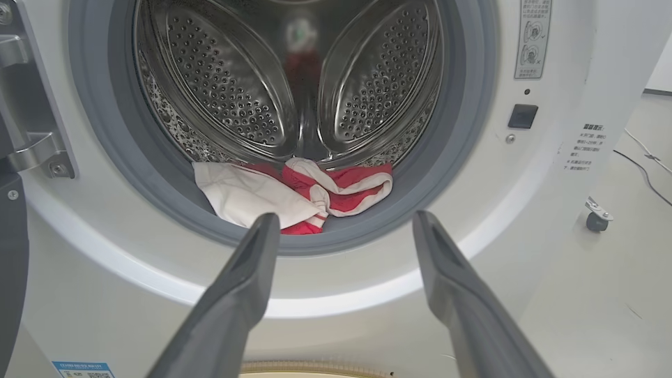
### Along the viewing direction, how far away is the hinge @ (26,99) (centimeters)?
Close to 25.2 centimeters.

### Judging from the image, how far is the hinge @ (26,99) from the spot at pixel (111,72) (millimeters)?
They're about 68 millimeters apart.

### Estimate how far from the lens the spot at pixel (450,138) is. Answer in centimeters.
Estimated at 30.3 centimeters.

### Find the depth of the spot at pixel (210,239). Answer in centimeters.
34.7 centimeters or so.

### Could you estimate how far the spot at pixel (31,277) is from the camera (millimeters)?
Depth: 331 millimeters.

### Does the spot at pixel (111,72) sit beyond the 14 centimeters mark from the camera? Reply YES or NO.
YES

